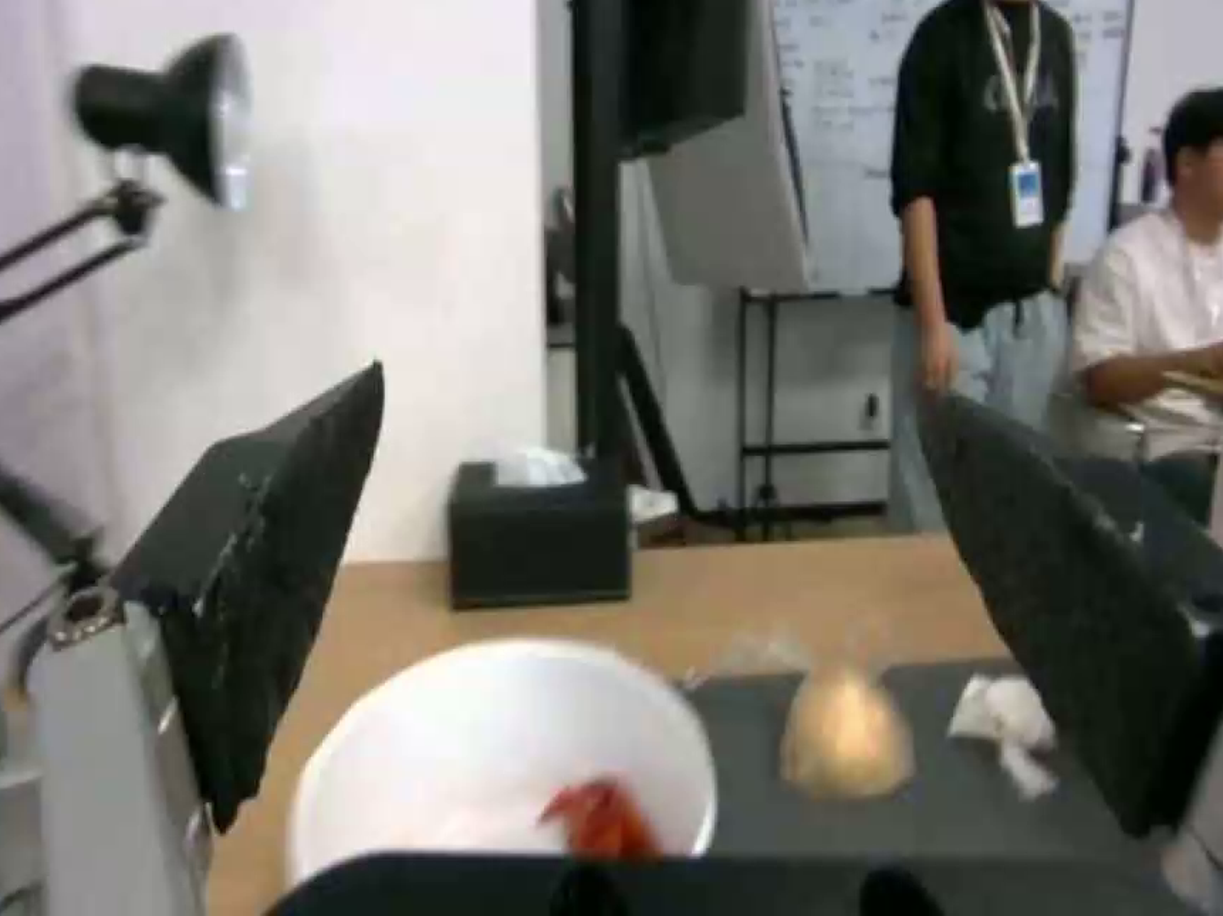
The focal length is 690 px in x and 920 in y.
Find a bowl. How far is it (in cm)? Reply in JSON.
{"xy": [480, 746], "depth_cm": 49.0}
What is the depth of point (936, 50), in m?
1.654
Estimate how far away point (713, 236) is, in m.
1.943
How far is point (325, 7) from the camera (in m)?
0.780
